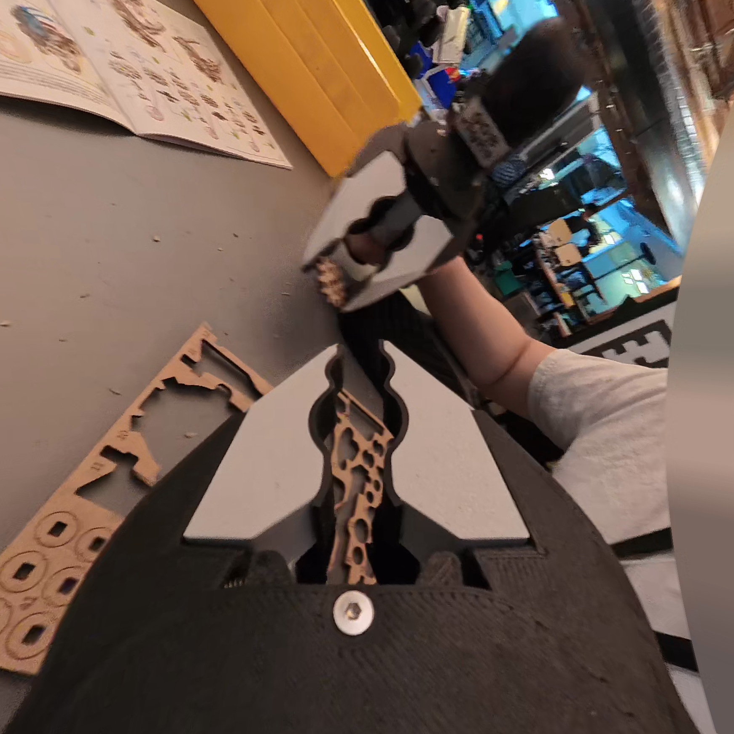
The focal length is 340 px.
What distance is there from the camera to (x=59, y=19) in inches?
7.64

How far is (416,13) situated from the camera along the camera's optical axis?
78.7cm

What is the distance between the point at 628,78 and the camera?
4519 millimetres

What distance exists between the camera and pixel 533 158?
1536 millimetres

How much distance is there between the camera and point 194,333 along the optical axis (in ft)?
0.546

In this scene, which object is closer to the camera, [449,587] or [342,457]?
[449,587]

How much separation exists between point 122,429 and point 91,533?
0.036 metres

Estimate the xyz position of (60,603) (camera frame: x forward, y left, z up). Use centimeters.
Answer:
(9.8, 9.1, -7.0)

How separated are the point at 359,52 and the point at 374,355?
0.901ft

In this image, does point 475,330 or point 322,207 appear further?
point 475,330

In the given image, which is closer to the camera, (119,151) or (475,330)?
(119,151)

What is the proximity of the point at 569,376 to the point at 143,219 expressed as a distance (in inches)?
15.92

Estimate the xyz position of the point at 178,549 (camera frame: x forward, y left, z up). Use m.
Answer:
(0.061, 0.035, -0.034)

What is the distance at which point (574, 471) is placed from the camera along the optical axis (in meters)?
0.326

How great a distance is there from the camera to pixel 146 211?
185mm

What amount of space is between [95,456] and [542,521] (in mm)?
140

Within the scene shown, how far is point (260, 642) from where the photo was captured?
1.81 inches

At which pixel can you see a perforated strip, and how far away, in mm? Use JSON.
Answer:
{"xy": [355, 488], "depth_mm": 212}
